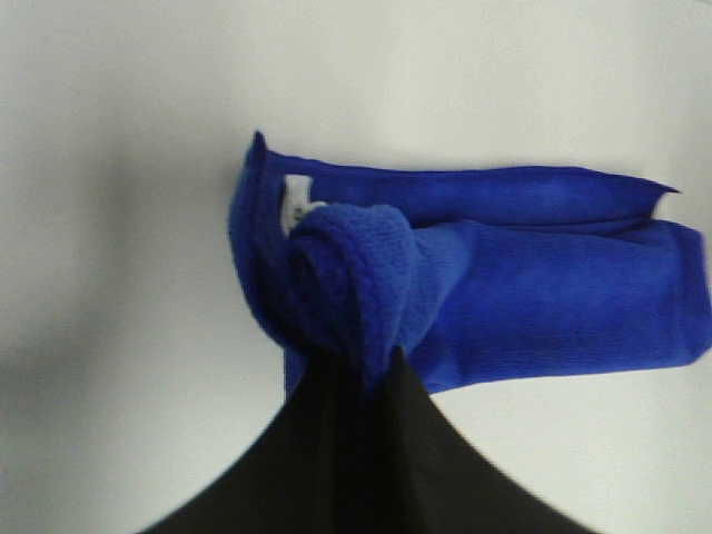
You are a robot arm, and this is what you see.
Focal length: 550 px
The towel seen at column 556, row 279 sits 27.8cm from the camera.
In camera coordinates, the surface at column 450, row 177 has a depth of 27.3cm.
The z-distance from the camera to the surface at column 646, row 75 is 34.9cm.
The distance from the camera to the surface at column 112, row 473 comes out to 21.1cm.
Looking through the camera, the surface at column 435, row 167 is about 27.7cm away.
